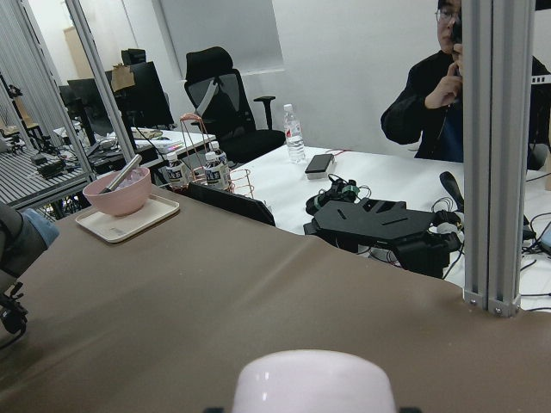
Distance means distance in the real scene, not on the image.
**Question:** How far apart, point to point, are point column 294, row 179 and point column 496, row 359?
**Answer:** 1.013 metres.

**Question:** In this image, is point column 152, row 284 over 2 metres away from the camera? Return a boolean.
**Answer:** False

**Question:** Which is the more distant of point column 238, row 175 and point column 496, row 359?
**Answer:** Point column 238, row 175.

**Question:** What is the depth value of point column 295, row 399?
**Answer:** 0.123 metres.

**Question:** Quick one: depth of point column 294, row 179?
**Answer:** 1.440 metres.

**Question:** Quick one: depth of point column 479, row 266?
**Answer:** 0.538 metres.

**Question:** Depth to point column 284, row 307, please.
**Answer:** 0.662 metres.

**Question:** Checking: how far is point column 238, row 175 from point column 284, row 307?
**Answer:** 0.996 metres.

